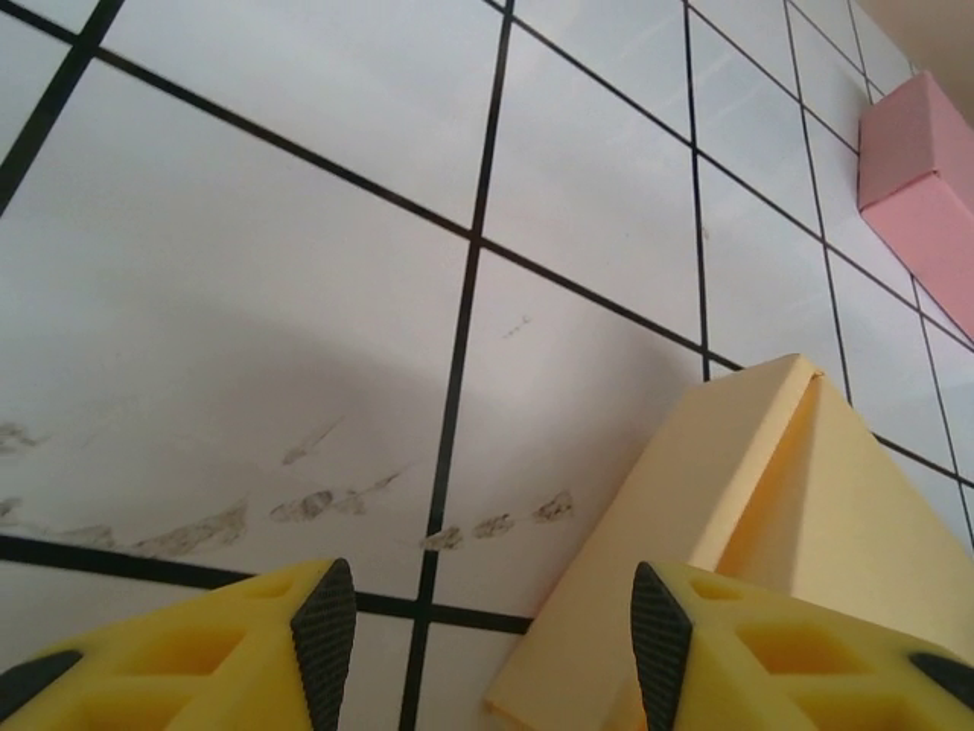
1. From the fingertips, how far forward (along the gripper axis) is the pink box seen at (x=915, y=137)? Report lengths in meters. No need to be exact. Answer in JSON.
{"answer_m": 0.30}
2. From the fingertips, how far forward (along the gripper axis) is the paper box seen at (x=766, y=486)? Report lengths in meters. No need to be exact. Answer in JSON.
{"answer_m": 0.04}
3. In the image from the wrist camera, what shift lines the gripper up on the pink box seen at (x=915, y=137)? Report lengths in meters. No need to be exact. Answer in JSON. Use signs: + is right and down.
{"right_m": 0.24, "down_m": -0.04}
4. what's the side-to-side gap from the fingers to the paper box seen at (x=766, y=486)
Report lengths in meters. No need to be exact. Answer in JSON. Count right as positive.
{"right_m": 0.06}
